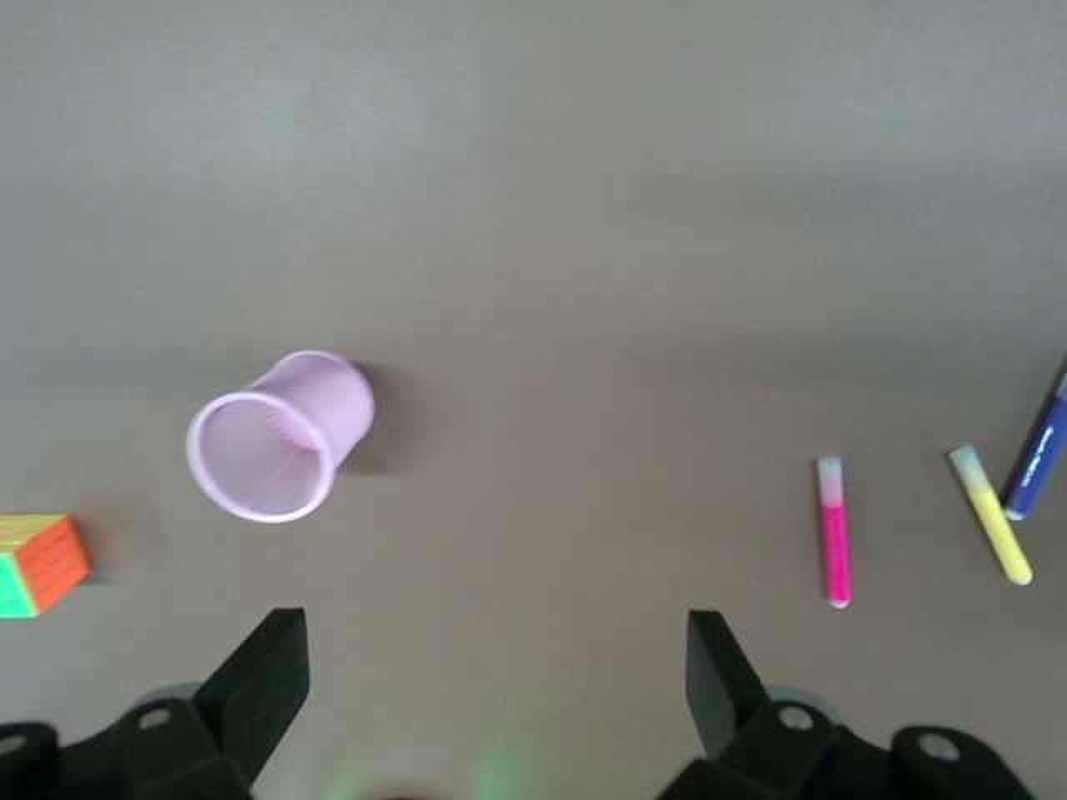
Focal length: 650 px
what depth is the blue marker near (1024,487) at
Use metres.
Depth: 0.466 metres.
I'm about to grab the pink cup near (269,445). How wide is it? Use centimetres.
About 8.3 centimetres, judging by the image.
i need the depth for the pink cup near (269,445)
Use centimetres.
Looks like 47.0 centimetres.
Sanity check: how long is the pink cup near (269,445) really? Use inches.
Somewhere around 5.0 inches.
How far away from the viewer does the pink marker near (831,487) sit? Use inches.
The depth is 18.9 inches.
